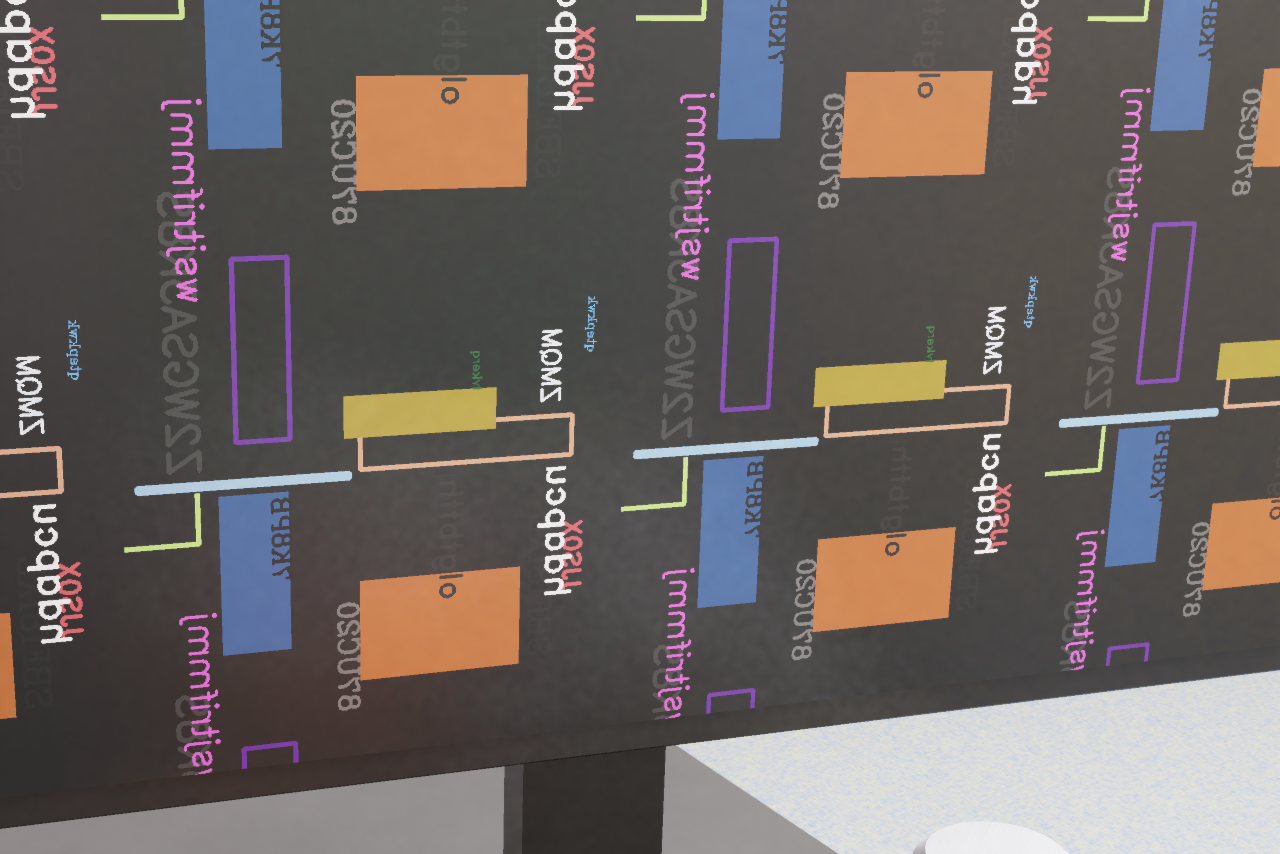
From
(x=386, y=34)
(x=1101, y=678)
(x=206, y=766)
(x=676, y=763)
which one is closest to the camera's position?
(x=386, y=34)

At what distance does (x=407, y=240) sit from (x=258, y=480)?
92 mm

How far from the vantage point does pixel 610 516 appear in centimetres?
70.0

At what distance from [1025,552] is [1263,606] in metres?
0.117

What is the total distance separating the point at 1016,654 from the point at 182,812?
0.395 metres

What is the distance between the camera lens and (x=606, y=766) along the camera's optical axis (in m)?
0.739

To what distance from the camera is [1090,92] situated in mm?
716

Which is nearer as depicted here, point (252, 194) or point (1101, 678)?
point (252, 194)

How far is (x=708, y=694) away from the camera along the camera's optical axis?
0.734 metres

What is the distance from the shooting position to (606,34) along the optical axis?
2.136ft

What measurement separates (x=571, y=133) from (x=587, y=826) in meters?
0.259

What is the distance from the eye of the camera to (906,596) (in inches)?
29.54

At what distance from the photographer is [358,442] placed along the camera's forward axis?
662 millimetres

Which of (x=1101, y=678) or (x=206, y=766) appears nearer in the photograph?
(x=206, y=766)

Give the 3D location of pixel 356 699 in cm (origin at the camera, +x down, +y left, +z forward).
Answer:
(9.3, 9.7, 68.8)

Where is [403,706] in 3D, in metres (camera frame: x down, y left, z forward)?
(0.097, 0.082, 0.694)

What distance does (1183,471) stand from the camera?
0.776m

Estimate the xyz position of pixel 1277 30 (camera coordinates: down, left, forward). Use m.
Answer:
(-0.145, -0.233, 0.735)

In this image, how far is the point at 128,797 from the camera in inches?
26.40

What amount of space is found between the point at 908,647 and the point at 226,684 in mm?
255

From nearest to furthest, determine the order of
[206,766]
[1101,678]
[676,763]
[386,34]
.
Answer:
[386,34] → [206,766] → [1101,678] → [676,763]

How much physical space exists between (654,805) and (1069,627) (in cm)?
17.6
